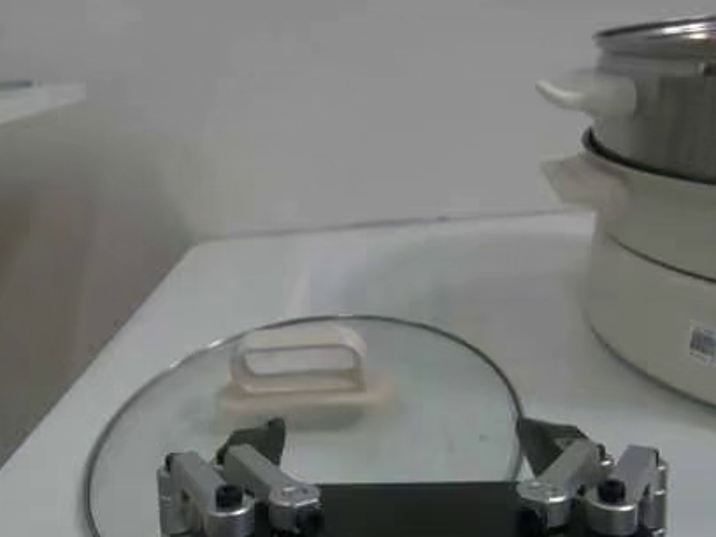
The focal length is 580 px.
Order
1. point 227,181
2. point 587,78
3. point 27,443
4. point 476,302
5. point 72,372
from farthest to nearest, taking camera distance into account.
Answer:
point 72,372, point 227,181, point 476,302, point 27,443, point 587,78

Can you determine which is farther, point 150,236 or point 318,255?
point 150,236

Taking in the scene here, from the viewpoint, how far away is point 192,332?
52.9 cm

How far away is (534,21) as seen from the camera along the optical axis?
64.5 cm

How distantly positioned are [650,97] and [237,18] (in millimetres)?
486

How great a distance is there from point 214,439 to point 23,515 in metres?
0.117

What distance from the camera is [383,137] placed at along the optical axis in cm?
70.4

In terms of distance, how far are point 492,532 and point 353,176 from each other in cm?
61.0

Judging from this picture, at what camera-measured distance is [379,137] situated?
0.704 metres

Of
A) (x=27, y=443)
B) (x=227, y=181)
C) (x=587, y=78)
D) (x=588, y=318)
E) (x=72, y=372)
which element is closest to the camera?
(x=587, y=78)

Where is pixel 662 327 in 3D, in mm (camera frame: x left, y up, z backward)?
(-191, -37, -358)

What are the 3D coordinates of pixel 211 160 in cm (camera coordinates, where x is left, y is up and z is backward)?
(18.1, 13.3, -72.8)

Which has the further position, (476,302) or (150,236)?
(150,236)

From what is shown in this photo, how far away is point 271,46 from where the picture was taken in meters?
0.672

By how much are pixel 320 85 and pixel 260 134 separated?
0.094 meters

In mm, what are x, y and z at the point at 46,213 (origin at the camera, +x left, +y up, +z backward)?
(408, 72, -766)

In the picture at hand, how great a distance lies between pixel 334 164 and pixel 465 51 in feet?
0.652

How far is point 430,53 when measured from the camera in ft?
2.179

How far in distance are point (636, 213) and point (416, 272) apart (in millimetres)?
270

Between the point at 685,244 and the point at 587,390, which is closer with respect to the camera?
the point at 685,244

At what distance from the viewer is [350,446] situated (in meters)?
0.361

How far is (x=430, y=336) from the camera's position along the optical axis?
1.531 ft

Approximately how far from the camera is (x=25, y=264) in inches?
31.28
